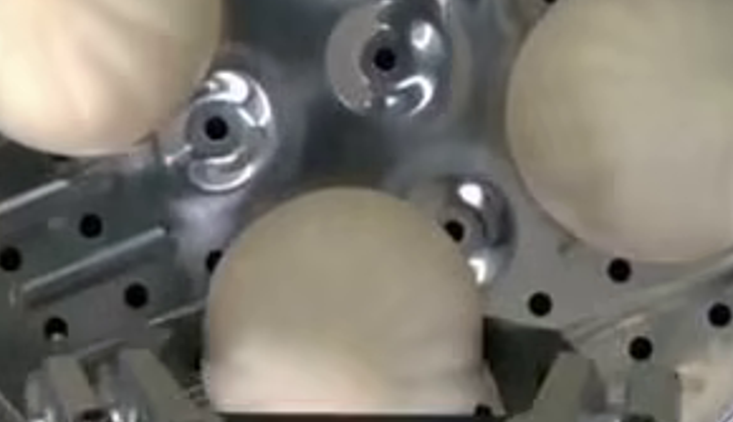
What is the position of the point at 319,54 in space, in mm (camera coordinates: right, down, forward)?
(-14, -44, 230)

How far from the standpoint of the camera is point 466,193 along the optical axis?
0.236 m

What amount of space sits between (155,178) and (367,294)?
2.65 inches

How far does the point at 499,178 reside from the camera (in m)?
0.236

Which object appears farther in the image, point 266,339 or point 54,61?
point 266,339

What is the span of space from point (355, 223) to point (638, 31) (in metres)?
0.088

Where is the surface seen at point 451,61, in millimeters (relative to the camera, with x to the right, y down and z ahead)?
(23, -42, 233)

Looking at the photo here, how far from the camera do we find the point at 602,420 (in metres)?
0.171

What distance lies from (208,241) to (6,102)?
0.228ft

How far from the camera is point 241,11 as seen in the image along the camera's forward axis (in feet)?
0.747

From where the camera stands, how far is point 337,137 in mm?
232

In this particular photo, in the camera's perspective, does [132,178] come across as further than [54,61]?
Yes

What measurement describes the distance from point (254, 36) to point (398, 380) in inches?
3.97

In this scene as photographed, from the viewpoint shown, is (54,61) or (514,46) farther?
(514,46)

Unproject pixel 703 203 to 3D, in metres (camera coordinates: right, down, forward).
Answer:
(0.079, -0.002, 0.203)

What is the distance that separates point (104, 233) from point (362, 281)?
0.241 ft

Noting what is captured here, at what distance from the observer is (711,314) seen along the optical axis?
0.246 metres

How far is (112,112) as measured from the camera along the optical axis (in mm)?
192

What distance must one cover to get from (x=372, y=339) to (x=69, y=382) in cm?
8.3

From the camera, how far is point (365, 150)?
233mm

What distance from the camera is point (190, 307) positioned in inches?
9.18
